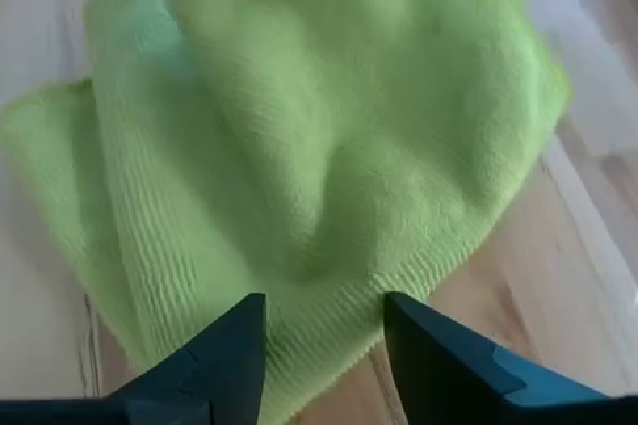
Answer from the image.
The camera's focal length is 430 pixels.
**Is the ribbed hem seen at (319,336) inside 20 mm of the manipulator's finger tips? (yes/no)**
yes

